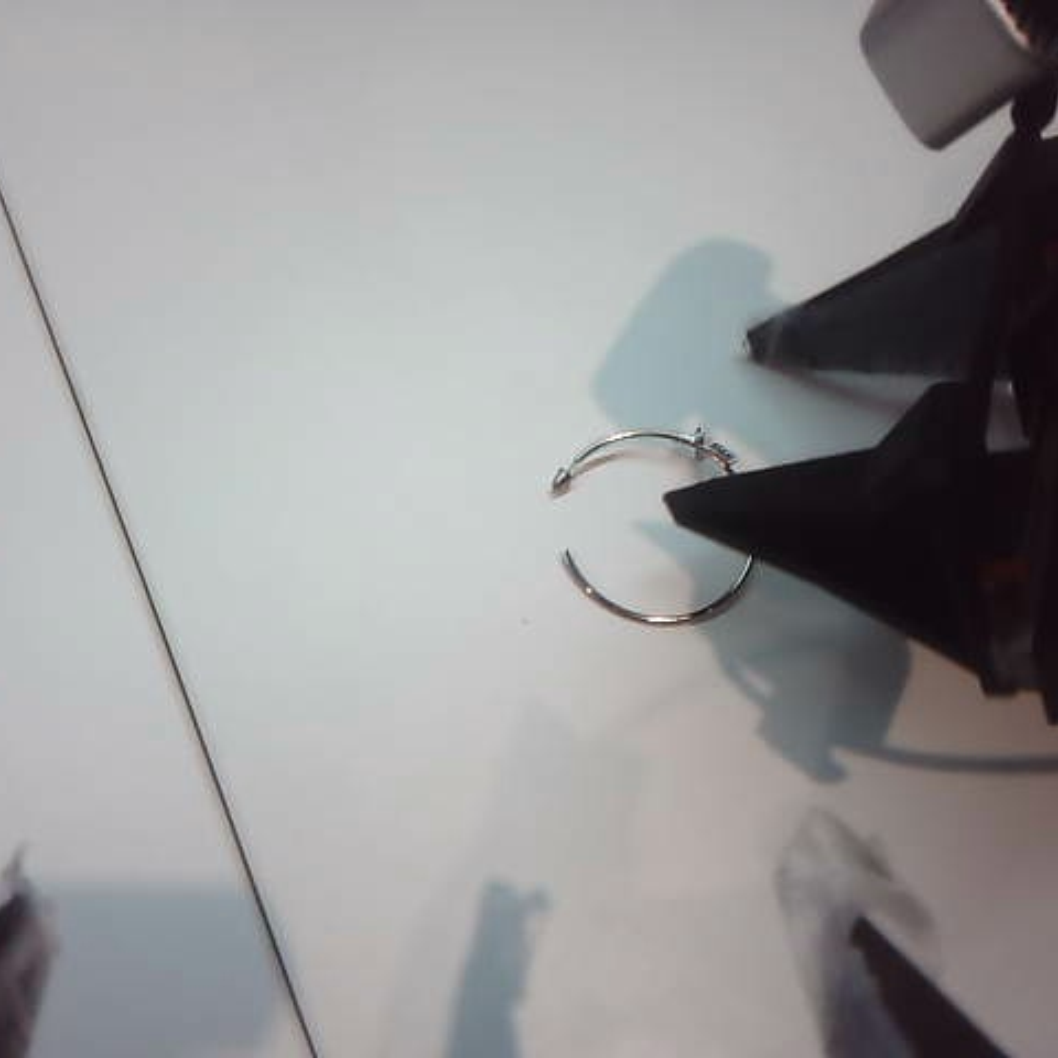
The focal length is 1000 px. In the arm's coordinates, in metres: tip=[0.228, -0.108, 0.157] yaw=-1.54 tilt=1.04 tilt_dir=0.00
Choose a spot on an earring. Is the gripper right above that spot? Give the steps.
Earring: at (646, 620)
Spot straight below the gripper: (433, 1034)
Gap right in the image ≈ 0.048 m
Gap up in the image ≈ 0.095 m
Image right, in the arm's axes = (cos(yaw), sin(yaw)) = (cos(-1.54), sin(-1.54)) = (0.031, -1.000)
Image up, in the arm's axes = (-sin(yaw), cos(yaw)) = (1.000, 0.031)
Move = gap right × image right + gap up × image up = 0.048 × (0.031, -1.000) + 0.095 × (1.000, 0.031) = (0.096, -0.045) m
New position = tip + move = (0.228, -0.108) + (0.096, -0.045) = (0.324, -0.153) m
Distance to move = √(0.096² + (-0.045)²) = 0.106 m
Lined up (within 0.02 m)? 0.106 ≥ 0.02, so no
